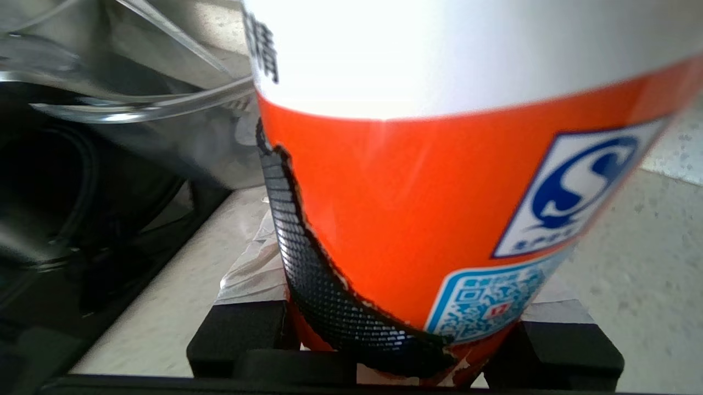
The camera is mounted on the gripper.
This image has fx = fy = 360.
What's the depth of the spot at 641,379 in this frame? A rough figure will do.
143 millimetres.
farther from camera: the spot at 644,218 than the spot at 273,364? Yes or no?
Yes.
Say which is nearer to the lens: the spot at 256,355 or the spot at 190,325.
The spot at 256,355.
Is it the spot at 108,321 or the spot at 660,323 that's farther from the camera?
The spot at 108,321.
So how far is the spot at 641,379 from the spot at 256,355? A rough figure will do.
162 millimetres.
